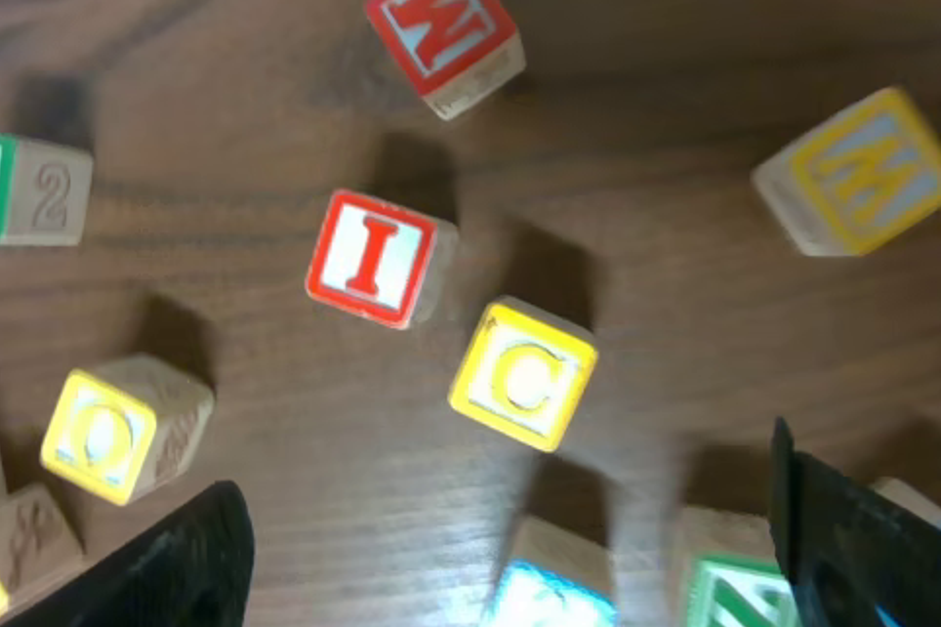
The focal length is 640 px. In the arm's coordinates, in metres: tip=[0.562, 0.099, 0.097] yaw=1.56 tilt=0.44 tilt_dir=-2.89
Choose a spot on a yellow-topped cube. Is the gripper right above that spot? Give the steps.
Yellow-topped cube: at (528, 366)
Where the gripper would land: (527, 429)
Gap right in the image: about 0.000 m
Gap up in the image: about 0.016 m
Image right, in the arm's axes = (cos(yaw), sin(yaw)) = (cos(1.56), sin(1.56)) = (0.011, 1.000)
Image up, in the arm's axes = (-sin(yaw), cos(yaw)) = (-1.000, 0.011)
Move = gap right * image right + gap up * image up = 0.000 * (0.011, 1.000) + 0.016 * (-1.000, 0.011) = (-0.016, 0.000) m
Goal = tip + move = (0.562, 0.099) + (-0.016, 0.000) = (0.546, 0.099) m
Length of the move = sqrt((-0.016)^2 + 0.000^2) = 0.016 m
Lined up (within 0.02 m)? 0.016 < 0.02, so yes
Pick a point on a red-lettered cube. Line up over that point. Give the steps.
Red-lettered cube: at (436, 14)
Where the gripper would land: (527, 429)
Gap right in the image: about -0.024 m
Gap up in the image: about 0.106 m
Image right, in the arm's axes = (cos(yaw), sin(yaw)) = (cos(1.56), sin(1.56)) = (0.011, 1.000)
Image up, in the arm's axes = (-sin(yaw), cos(yaw)) = (-1.000, 0.011)
Move = gap right * image right + gap up * image up = -0.024 * (0.011, 1.000) + 0.106 * (-1.000, 0.011) = (-0.106, -0.023) m
Goal = tip + move = (0.562, 0.099) + (-0.106, -0.023) = (0.456, 0.076) m
Length of the move = sqrt((-0.106)^2 + (-0.023)^2) = 0.108 m
Lined up before moving (within 0.02 m)? 0.108 >= 0.02, so no
